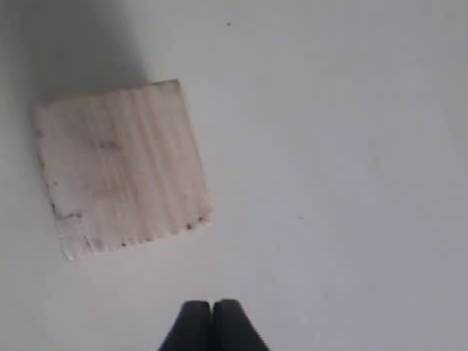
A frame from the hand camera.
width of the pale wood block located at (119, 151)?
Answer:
5 centimetres
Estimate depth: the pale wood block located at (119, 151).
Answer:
15 centimetres
